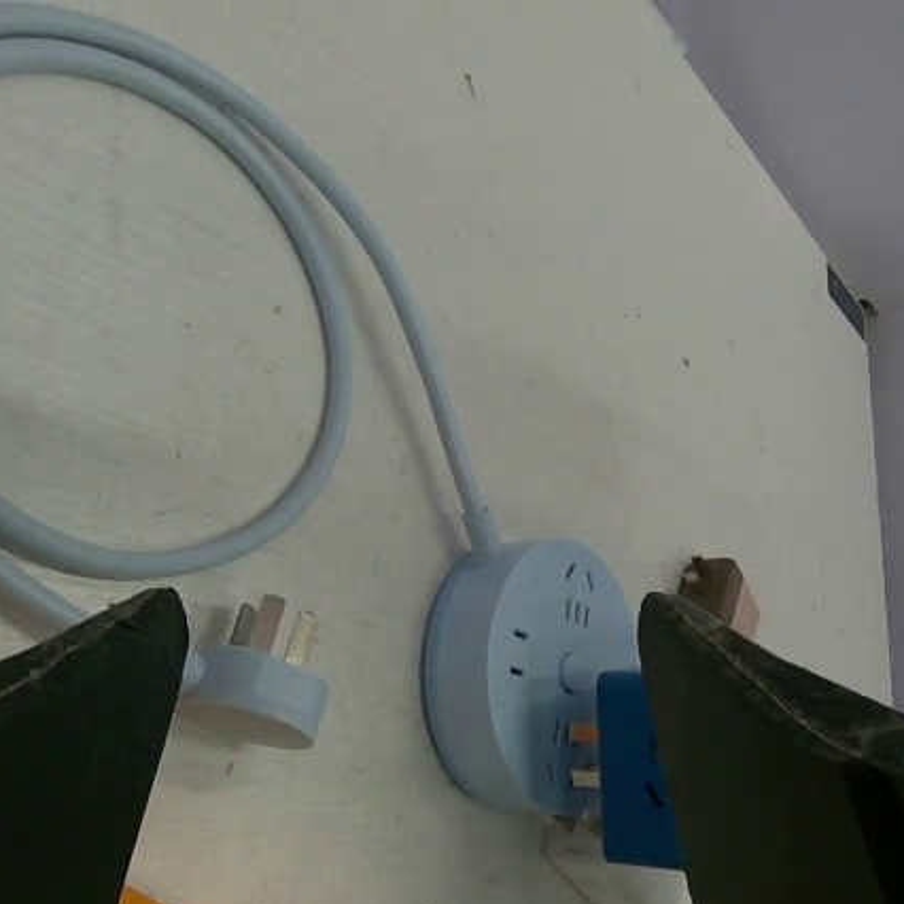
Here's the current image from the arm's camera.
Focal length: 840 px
False or true: from the camera, it is false that the loose plug located at (x=259, y=684) is right of the white block located at (x=614, y=892)?
A. true
B. false
-> A.
If someone blew on the loose plug located at (x=259, y=684) from the side facing away from the middle of the photo, which way would it drift in the image, left or right?
A. right
B. left
-> A.
If the rule is 'grab the white block located at (x=614, y=892) unless it is farther from the camera than the loose plug located at (x=259, y=684)', should the white block located at (x=614, y=892) be grabbed?
A. no
B. yes
-> A.
First claim: the white block located at (x=614, y=892) is nearer the camera than the loose plug located at (x=259, y=684). Second claim: the loose plug located at (x=259, y=684) is nearer the camera than the white block located at (x=614, y=892). Which is false, the second claim or the first claim?
A. the first claim
B. the second claim
-> A.
A stop to keep the cube located at (x=641, y=769) from being shoved away by the gripper should go on which side of the cube located at (x=641, y=769), right or left, in the camera's view?
A. right
B. left
-> A.
